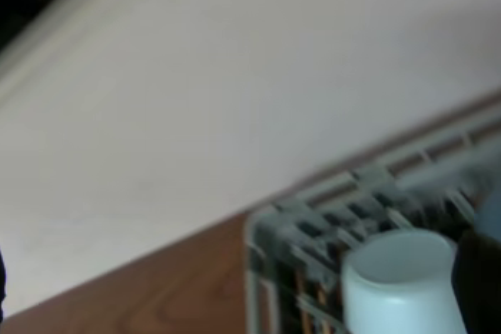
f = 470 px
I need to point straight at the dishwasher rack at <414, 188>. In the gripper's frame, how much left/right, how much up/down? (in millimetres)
199 right, then 206 down
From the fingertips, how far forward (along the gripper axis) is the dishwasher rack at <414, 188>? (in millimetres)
325
